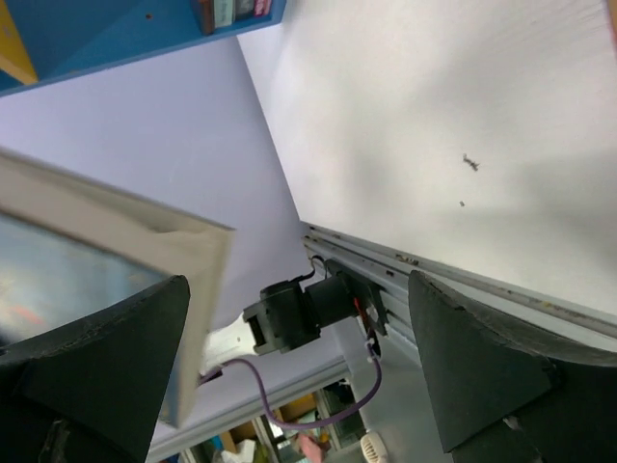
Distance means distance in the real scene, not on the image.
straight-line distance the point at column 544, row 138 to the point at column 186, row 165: 0.689 m
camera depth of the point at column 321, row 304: 0.509 m
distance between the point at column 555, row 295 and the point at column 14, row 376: 0.203 m
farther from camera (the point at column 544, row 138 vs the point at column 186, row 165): the point at column 186, row 165
